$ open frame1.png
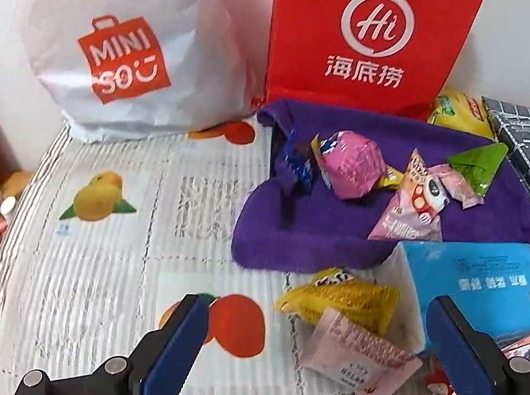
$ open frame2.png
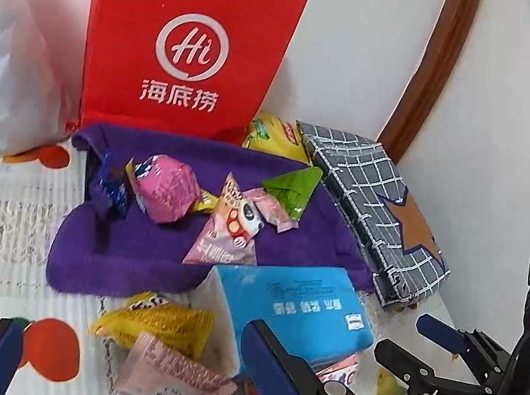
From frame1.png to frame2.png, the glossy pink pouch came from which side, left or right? right
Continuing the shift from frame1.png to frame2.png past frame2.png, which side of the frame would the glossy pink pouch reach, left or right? left
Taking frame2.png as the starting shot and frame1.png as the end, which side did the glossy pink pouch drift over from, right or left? left
